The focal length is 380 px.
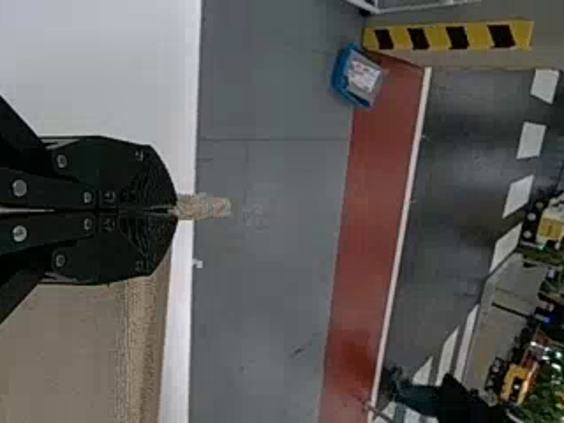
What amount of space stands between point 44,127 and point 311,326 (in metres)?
2.134

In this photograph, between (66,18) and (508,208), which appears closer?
(66,18)

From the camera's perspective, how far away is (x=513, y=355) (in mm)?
9542

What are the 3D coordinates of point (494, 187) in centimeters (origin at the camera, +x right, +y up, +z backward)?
(283.0, 31.7, -489.2)

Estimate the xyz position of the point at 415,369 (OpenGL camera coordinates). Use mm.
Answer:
(1486, -1758, -4155)

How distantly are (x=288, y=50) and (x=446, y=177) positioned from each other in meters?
2.391

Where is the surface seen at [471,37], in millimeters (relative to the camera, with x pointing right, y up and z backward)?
(842, 772, -1630)

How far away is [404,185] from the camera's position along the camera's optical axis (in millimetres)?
2808

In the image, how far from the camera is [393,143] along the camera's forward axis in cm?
252.3

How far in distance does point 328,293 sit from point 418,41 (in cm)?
149.6

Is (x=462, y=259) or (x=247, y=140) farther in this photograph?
(x=462, y=259)

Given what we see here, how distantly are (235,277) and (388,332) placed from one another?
2.092 metres

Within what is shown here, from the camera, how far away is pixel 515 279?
291.53 inches

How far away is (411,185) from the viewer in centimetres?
291.8

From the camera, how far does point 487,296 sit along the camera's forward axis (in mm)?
5941

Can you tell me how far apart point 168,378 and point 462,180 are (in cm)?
391.3

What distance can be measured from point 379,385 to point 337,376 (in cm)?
93.2

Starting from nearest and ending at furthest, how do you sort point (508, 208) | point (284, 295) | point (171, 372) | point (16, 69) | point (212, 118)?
point (16, 69)
point (171, 372)
point (212, 118)
point (284, 295)
point (508, 208)

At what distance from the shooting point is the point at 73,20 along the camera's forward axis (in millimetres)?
346

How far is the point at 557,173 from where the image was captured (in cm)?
930.5

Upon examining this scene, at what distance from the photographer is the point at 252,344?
6.322 ft

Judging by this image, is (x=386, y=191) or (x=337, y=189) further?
(x=386, y=191)

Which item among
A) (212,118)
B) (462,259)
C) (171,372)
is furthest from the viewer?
(462,259)
